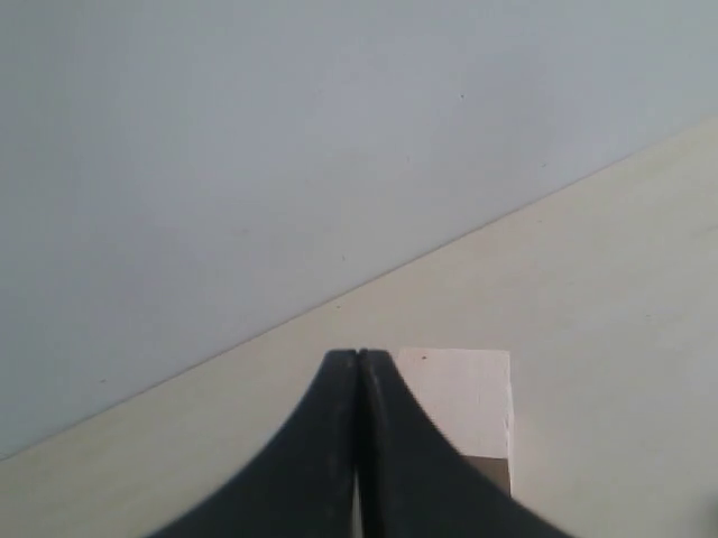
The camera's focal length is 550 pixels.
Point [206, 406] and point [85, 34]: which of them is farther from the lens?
point [206, 406]

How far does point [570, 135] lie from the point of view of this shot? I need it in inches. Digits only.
23

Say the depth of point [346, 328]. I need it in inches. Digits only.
21

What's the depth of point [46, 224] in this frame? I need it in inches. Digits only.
16

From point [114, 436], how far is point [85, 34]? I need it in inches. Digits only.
14

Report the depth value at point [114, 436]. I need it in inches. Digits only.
20

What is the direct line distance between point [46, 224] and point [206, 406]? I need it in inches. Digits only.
8

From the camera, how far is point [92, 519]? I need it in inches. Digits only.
18

